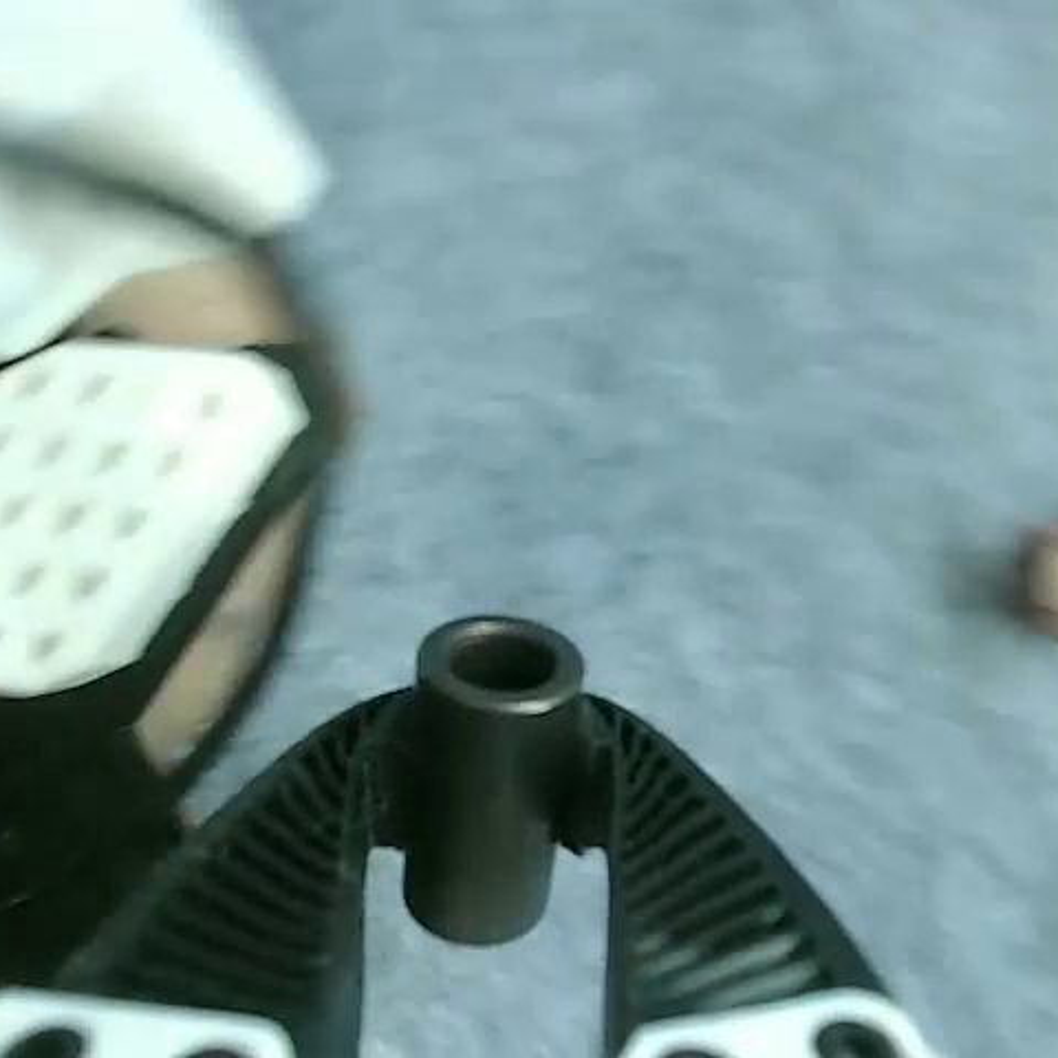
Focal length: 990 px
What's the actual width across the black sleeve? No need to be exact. I'd put it at 2 centimeters.
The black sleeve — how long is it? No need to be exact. My estimate is 4 centimeters.
